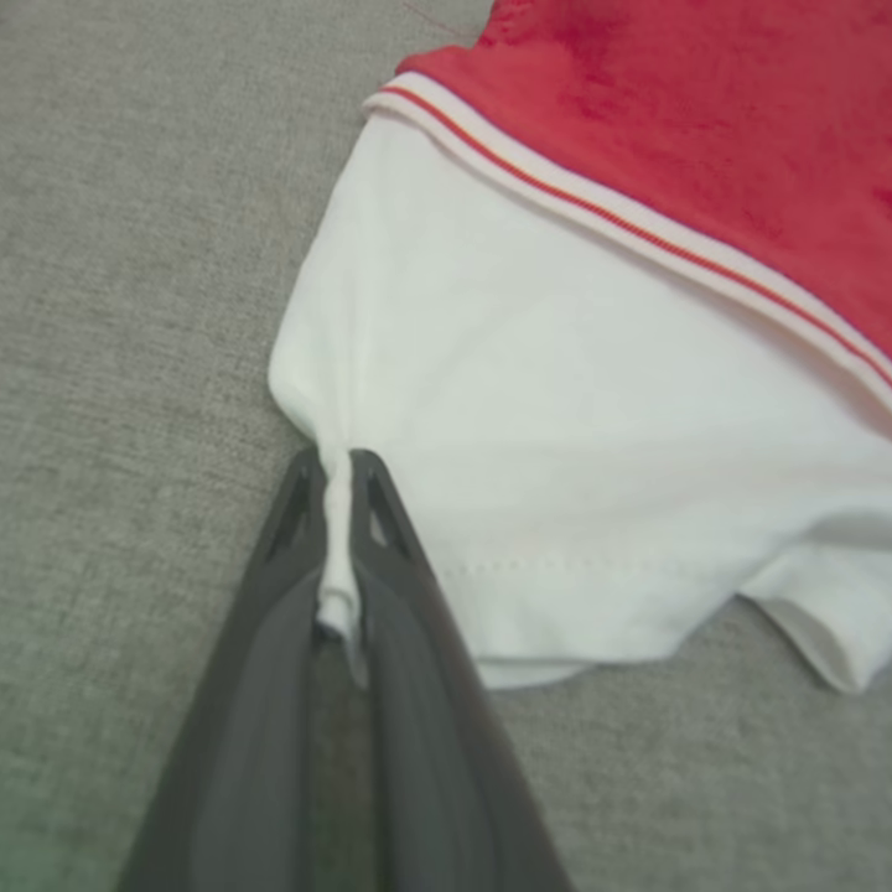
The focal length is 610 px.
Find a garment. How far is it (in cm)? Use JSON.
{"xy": [649, 466], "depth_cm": 10.6}
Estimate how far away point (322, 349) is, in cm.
11.1
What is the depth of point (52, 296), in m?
0.109
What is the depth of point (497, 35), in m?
0.170
